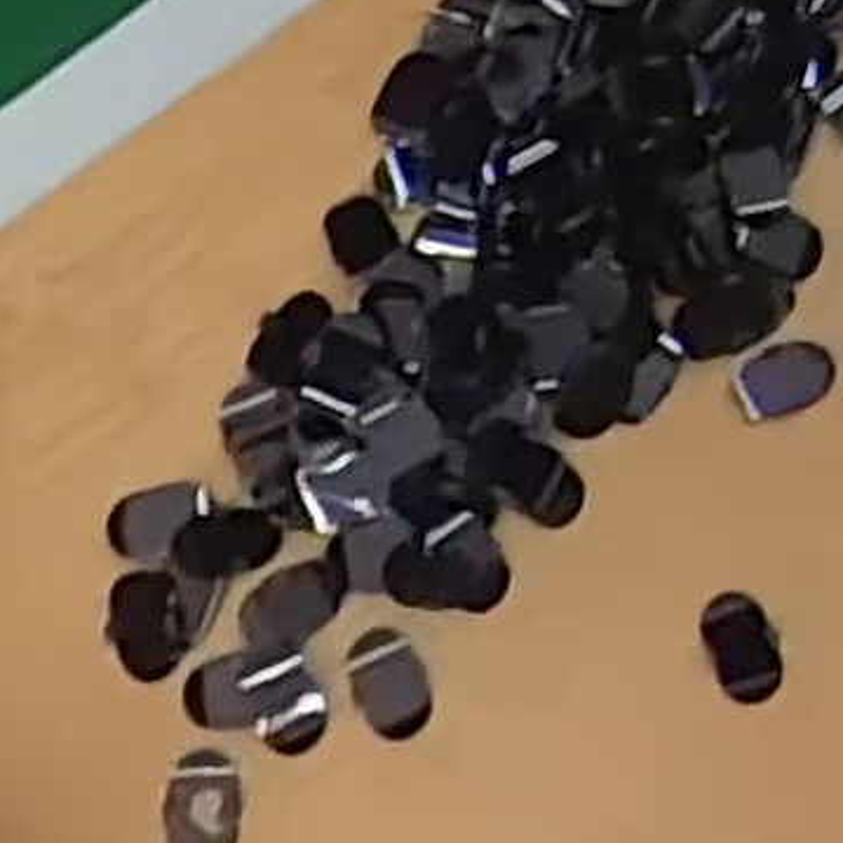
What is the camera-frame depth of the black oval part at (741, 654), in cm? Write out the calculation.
Edges: (722, 592), (764, 701)
True span parallel to the image plane ≈ 2.2 cm
Span in the image = √((764 - 722)² + (701 - 592)²) = 117 px
Focal length ≈ 1810 px
Depth = focal length · true span / span in the image = 1810 · 2.2 / 117 = 34.0 cm
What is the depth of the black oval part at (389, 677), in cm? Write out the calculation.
Edges: (390, 627), (390, 741)
True span parallel to the image plane ≈ 2.1 cm
Span in the image = 741 - 627 = 114 px
Depth = focal length · true span / span in the image = 1810 · 2.1 / 114 = 33.3 cm
